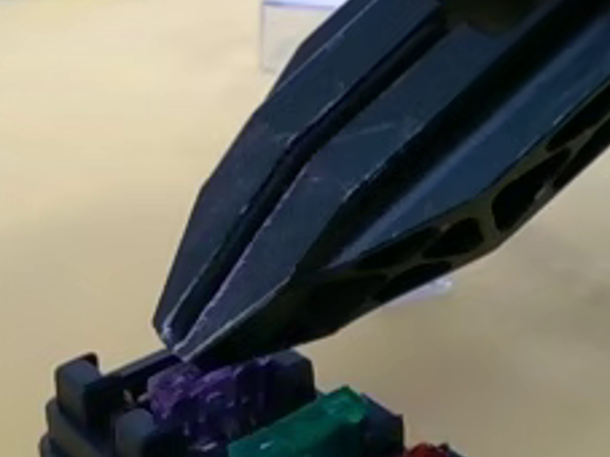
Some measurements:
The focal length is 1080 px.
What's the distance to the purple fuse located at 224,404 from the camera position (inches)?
Its depth is about 5.8 inches.
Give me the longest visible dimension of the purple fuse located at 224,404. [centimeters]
It measures roughly 1.7 centimeters.
